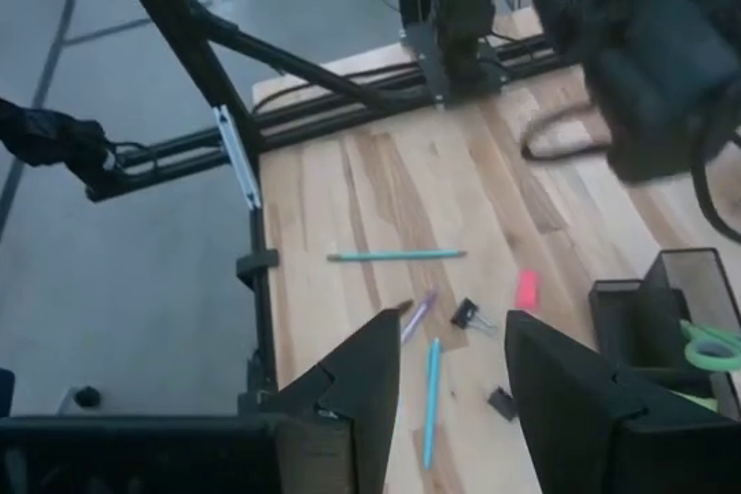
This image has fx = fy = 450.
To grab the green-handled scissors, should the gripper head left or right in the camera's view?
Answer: Right.
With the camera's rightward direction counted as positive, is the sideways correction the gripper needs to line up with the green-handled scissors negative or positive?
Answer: Positive.
